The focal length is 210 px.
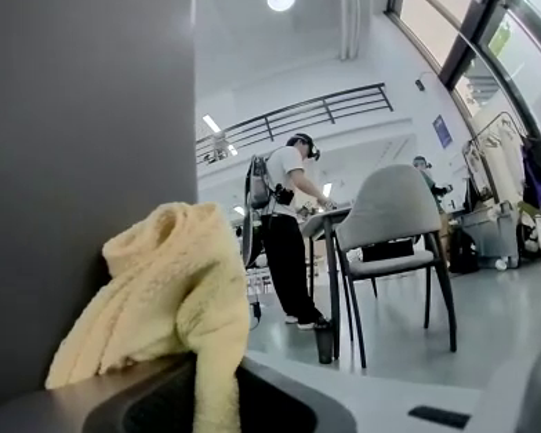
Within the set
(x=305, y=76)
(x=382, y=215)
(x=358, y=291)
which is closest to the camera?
(x=382, y=215)

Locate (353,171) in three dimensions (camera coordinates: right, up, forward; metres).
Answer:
(2.298, 1.244, 5.856)

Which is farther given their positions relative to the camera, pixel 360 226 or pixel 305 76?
pixel 305 76

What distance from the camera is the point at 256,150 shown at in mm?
4361

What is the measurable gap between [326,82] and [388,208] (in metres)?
5.21

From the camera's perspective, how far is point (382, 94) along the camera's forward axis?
14.503ft

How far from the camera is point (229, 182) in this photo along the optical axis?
4.49 m

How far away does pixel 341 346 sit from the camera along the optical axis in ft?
3.56

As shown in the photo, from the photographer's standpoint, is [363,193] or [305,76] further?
[305,76]

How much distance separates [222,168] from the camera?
4440 millimetres

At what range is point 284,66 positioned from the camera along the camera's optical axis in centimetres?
508.5

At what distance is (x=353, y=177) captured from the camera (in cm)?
632.4

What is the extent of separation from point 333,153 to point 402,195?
12.624ft

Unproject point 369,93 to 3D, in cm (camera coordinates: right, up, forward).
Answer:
(230.7, 278.6, 451.0)

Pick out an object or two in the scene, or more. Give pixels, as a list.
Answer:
- cloth (175, 305)
- person (293, 228)

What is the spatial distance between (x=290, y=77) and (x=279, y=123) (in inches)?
58.02

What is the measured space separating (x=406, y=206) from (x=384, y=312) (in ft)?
3.87

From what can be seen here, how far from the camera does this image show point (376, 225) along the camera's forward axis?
2.846 ft
